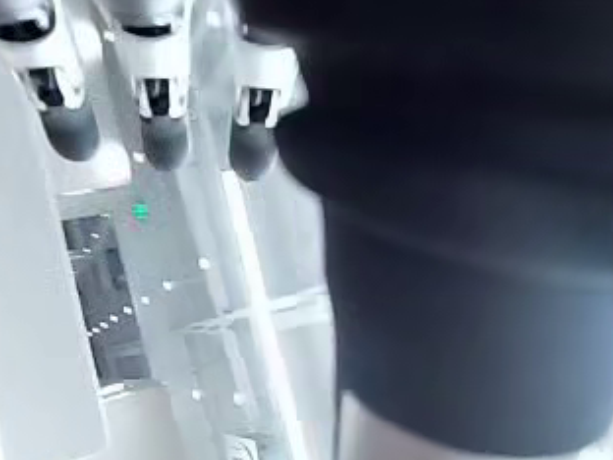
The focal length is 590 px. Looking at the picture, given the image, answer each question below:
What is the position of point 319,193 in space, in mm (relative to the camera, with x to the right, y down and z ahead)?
(1, -3, 52)

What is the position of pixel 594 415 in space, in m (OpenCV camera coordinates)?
(0.033, 0.021, 0.070)

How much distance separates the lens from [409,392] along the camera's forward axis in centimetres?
6.6

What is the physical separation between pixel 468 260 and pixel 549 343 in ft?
0.056

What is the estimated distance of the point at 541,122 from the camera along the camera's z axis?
0.045 metres

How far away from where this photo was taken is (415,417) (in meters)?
0.065

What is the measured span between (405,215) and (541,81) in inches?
0.55

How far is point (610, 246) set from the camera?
0.054 metres

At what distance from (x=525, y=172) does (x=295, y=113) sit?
0.067 feet

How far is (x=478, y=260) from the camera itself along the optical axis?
5.4cm

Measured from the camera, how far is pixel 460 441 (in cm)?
6.7

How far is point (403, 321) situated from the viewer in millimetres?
64

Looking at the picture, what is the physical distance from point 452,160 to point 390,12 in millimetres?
11

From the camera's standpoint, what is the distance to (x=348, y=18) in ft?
0.153

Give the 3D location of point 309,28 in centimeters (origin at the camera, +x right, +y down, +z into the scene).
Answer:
(0.0, -1.7, 5.2)

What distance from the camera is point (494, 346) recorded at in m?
0.063
